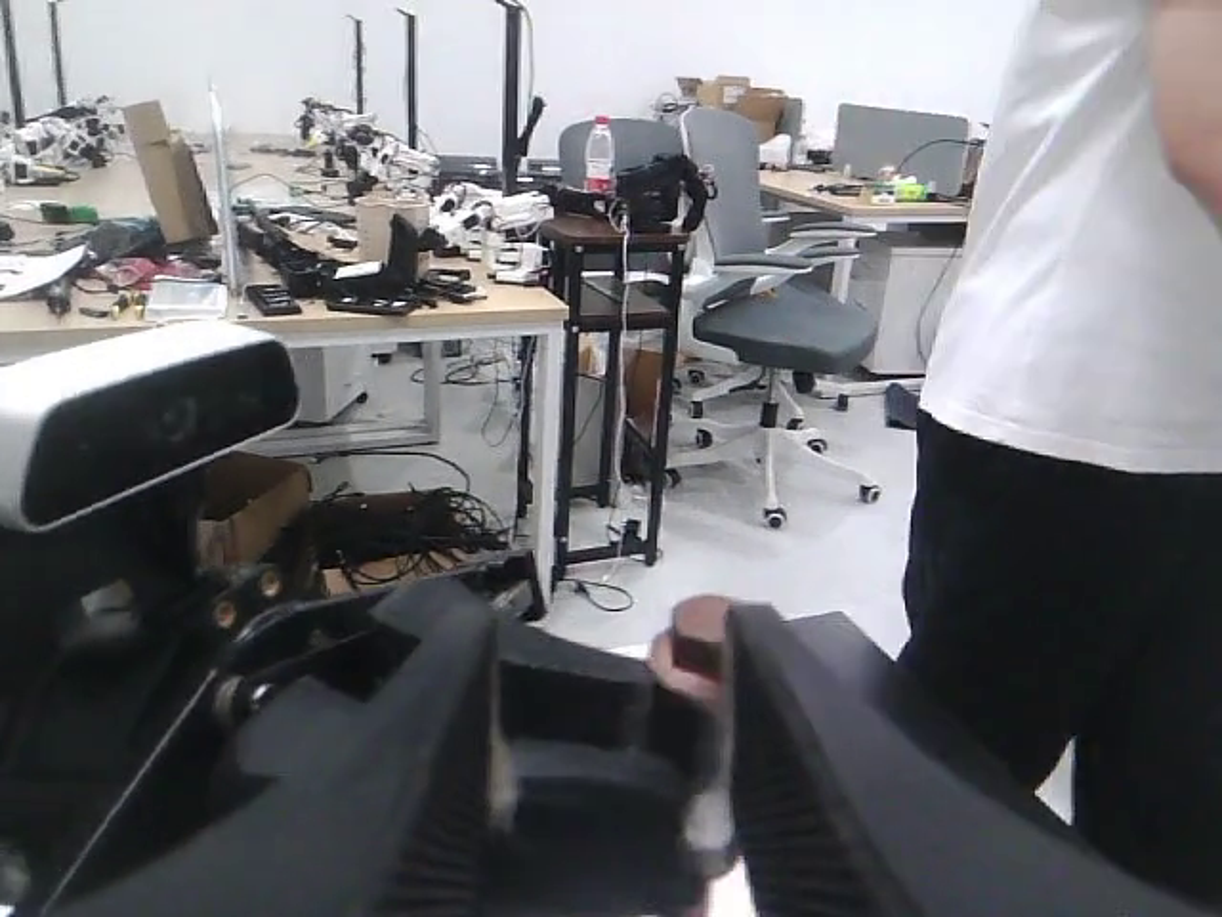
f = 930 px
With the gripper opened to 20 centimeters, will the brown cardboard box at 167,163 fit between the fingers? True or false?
true
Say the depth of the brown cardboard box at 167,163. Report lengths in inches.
around 74.5 inches
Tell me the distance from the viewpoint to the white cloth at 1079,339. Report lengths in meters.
around 0.647 meters
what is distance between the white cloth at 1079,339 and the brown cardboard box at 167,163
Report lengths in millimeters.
around 1796 millimeters
